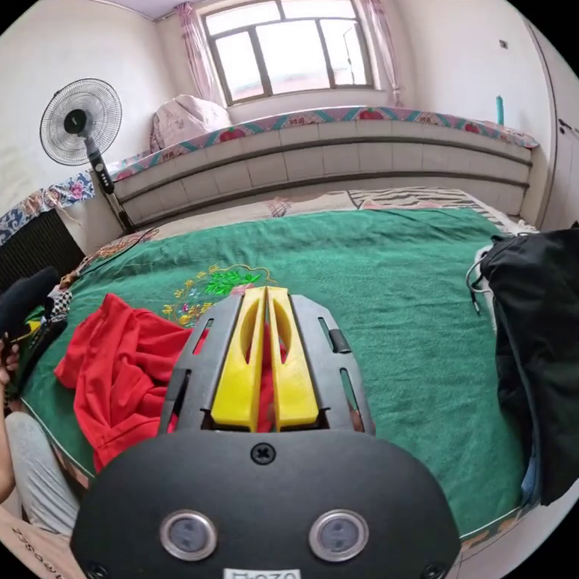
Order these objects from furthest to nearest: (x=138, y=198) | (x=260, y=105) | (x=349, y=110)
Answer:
(x=260, y=105) → (x=138, y=198) → (x=349, y=110)

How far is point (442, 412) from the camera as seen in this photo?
257mm

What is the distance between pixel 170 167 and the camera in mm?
1328

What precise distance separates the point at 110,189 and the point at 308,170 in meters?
1.46

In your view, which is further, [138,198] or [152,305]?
[138,198]

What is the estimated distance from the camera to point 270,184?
150.5 cm

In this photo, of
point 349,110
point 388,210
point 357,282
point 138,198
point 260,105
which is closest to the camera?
point 357,282

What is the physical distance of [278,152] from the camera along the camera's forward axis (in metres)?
1.33

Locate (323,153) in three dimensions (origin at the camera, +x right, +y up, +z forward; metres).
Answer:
(0.259, 0.981, 1.342)

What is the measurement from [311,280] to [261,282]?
0.13m

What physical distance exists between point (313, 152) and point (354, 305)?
53.31 inches

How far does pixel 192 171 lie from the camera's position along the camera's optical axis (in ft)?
4.51

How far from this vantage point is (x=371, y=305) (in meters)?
0.44

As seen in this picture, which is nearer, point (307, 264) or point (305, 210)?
point (307, 264)

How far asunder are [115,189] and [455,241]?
7.715ft

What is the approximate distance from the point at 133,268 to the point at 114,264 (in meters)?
0.21

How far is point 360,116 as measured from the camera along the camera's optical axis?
114.1cm

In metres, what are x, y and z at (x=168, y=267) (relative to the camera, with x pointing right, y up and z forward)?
(-0.460, 0.085, 0.718)

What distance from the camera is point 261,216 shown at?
2.917 feet

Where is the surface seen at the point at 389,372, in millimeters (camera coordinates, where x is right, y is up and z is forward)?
(175, -141, 326)

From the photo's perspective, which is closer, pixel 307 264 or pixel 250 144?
pixel 307 264

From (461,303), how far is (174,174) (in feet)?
6.15

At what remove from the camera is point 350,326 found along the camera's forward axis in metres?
0.41
